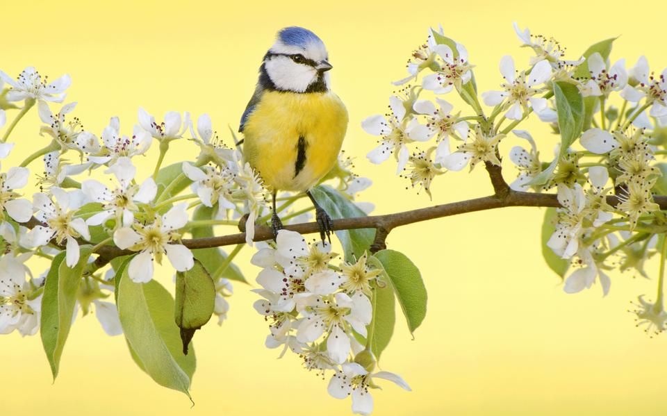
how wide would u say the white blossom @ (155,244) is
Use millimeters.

32 mm.

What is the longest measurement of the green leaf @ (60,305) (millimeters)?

58 mm.

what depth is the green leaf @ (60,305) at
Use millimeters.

500 mm.

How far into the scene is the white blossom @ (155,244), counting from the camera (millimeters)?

506 mm.

